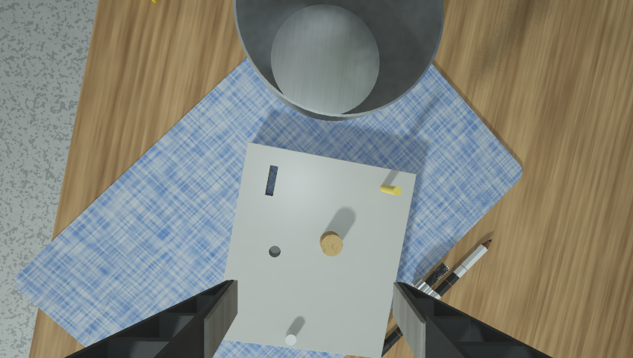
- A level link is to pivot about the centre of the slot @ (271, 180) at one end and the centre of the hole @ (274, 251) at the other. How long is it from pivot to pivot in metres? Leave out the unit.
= 0.052
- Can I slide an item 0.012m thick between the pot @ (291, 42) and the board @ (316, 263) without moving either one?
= Yes.
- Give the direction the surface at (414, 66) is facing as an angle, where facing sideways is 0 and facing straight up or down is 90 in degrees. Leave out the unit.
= 7
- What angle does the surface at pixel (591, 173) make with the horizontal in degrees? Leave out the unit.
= 0
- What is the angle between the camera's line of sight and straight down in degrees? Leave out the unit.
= 6
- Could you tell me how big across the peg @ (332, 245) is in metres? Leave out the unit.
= 0.016
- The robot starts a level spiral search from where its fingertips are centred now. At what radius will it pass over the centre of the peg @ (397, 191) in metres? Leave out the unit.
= 0.077
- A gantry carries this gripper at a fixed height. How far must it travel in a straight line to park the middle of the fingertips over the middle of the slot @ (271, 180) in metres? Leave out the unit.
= 0.064
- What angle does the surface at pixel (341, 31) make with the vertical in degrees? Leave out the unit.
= 90
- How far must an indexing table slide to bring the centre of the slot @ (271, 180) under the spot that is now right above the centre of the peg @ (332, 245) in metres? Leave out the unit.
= 0.062
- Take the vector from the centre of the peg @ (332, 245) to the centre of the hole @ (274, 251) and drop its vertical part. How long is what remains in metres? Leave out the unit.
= 0.041
